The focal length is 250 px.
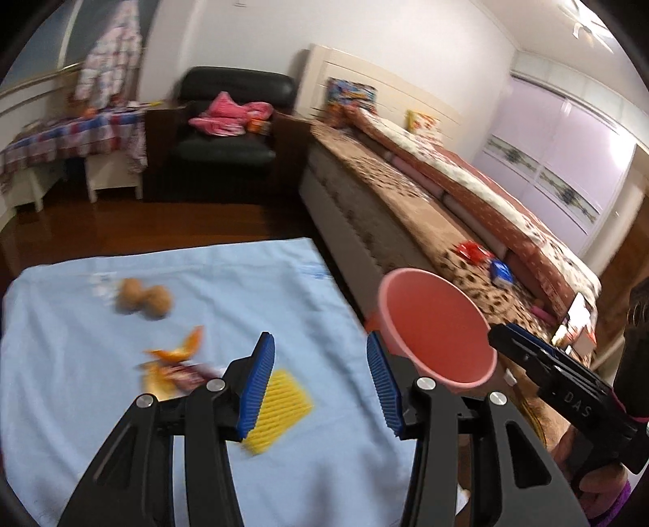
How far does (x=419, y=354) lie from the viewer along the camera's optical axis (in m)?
0.49

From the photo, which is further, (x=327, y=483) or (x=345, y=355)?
(x=345, y=355)

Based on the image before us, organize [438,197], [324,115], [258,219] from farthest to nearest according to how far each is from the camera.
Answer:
[324,115] → [258,219] → [438,197]

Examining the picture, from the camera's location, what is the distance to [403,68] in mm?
1496

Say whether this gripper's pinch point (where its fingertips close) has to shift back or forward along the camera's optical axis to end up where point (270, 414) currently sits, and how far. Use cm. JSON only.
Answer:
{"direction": "forward", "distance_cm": 7.3}

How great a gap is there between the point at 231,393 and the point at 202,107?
1.74 meters

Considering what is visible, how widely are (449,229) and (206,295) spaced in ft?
2.15

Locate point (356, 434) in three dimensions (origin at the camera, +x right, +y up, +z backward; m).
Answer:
(0.034, -0.165, -0.219)

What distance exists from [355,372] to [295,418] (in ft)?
0.29

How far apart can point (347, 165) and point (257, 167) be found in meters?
0.55

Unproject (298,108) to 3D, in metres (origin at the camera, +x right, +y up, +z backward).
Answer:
(-0.178, 1.219, -1.537)

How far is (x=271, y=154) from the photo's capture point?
121.2 cm

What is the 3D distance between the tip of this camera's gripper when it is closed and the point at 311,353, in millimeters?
161

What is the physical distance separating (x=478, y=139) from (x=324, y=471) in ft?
10.93

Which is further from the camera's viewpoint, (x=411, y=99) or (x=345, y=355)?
(x=411, y=99)

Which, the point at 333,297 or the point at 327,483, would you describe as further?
the point at 333,297

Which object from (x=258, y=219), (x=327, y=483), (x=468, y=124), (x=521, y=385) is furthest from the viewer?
(x=468, y=124)

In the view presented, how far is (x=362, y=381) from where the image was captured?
26.2 cm

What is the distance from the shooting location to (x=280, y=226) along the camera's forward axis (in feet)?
4.33

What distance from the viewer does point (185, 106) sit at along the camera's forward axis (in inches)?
39.07

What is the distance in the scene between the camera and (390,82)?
5.089 ft

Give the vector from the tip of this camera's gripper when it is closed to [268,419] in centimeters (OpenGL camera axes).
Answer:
(-5.0, -9.9, -7.0)

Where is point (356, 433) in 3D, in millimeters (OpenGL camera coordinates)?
(35, -164, -221)

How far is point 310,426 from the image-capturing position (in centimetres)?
21.6

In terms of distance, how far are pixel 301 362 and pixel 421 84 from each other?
2.44 metres

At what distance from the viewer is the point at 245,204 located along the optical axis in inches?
53.96

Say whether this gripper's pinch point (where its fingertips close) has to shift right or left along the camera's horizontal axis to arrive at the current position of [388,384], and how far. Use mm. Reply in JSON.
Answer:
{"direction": "right", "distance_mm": 24}
